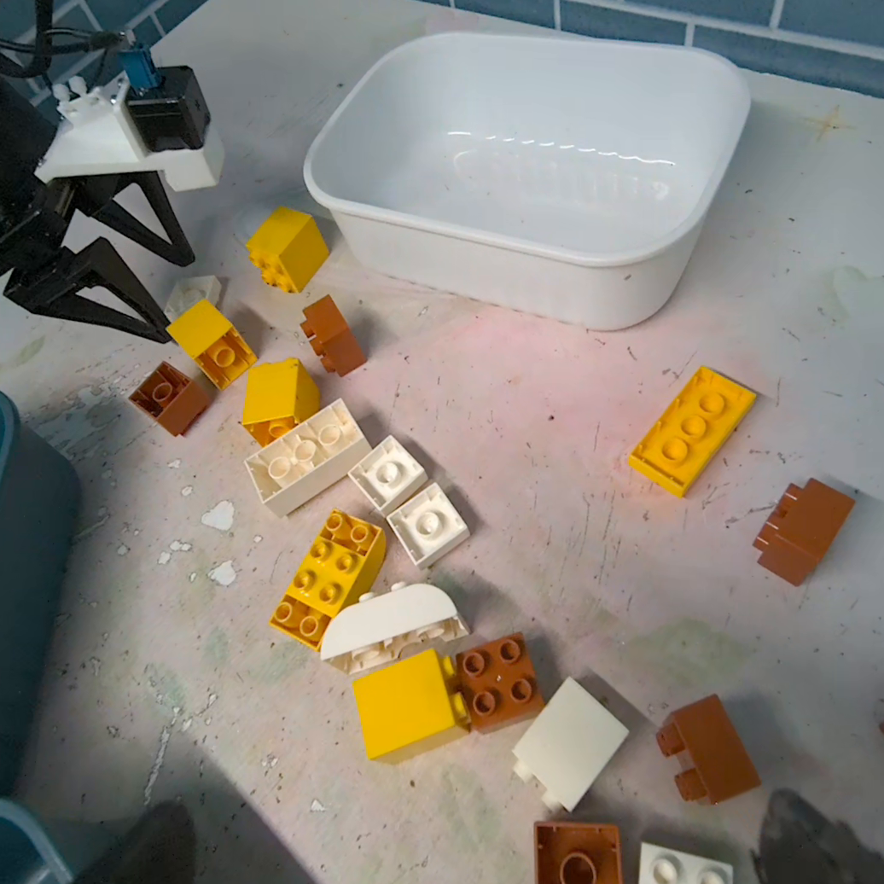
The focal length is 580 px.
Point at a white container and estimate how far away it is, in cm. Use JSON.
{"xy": [516, 165], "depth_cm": 41.7}
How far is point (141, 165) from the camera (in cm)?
31.0
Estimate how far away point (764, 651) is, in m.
0.255
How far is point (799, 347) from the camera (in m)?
0.316
